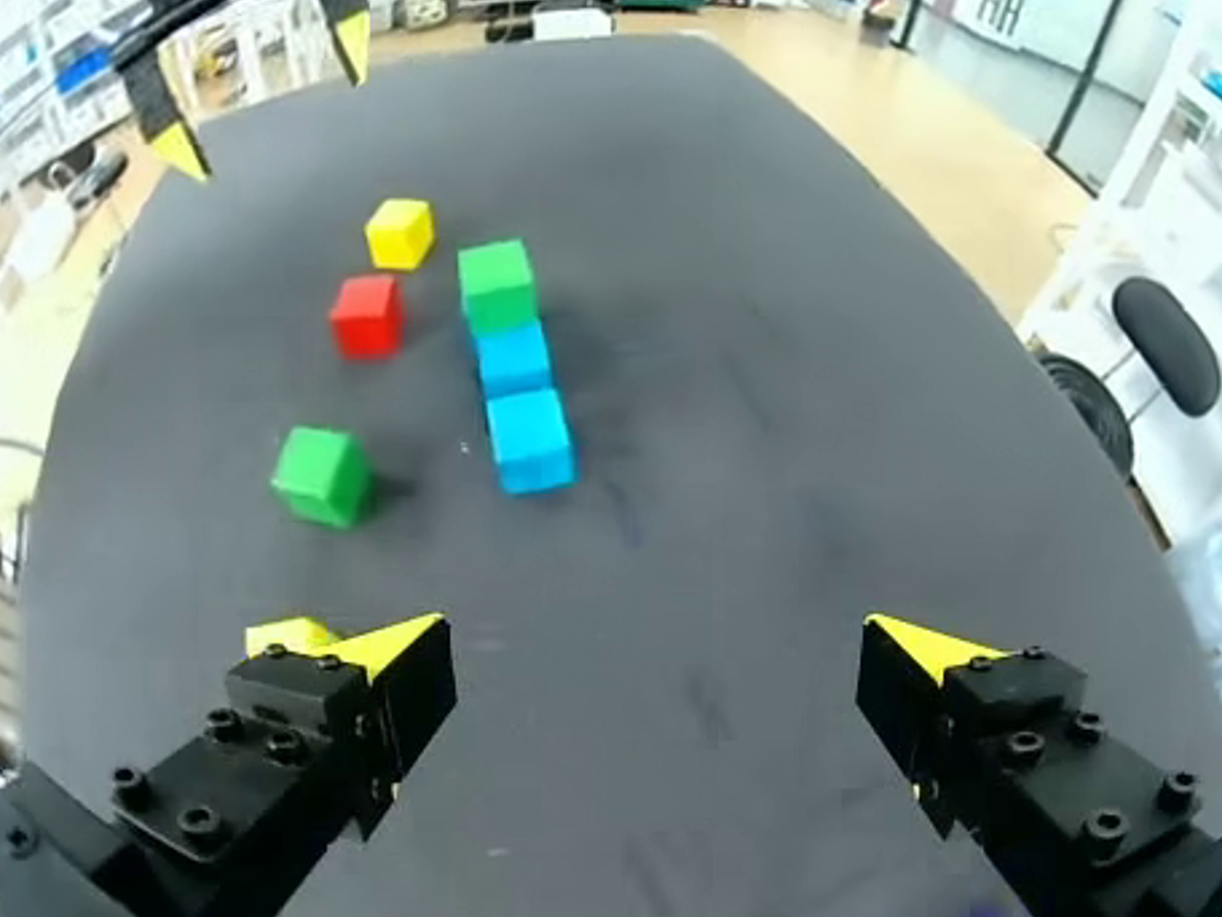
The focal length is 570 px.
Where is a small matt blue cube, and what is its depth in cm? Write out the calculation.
Location: (531, 433)
Edge pixels: (521, 396), (540, 488)
Size in pixels = √((540 − 521)² + (488 − 396)²) = 94 px
Physical size ≈ 3.9 cm
Distance = focal length × physical size / size in pixels = 570 × 3.9 / 94 = 23.6 cm
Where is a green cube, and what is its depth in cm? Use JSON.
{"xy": [494, 272], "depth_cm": 23.0}
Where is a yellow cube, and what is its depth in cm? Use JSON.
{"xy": [400, 231], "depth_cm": 28.7}
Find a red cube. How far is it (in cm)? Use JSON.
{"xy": [371, 298], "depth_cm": 25.3}
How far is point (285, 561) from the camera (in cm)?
20.0
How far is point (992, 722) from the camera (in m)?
0.061
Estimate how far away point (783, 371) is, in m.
0.293
